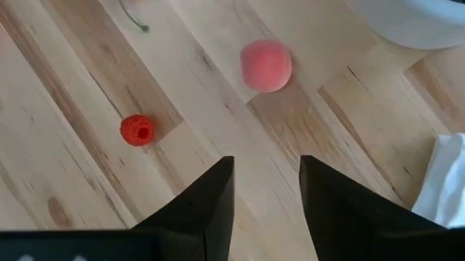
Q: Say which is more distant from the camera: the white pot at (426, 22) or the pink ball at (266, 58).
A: the pink ball
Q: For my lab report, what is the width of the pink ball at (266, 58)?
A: 3.0 cm
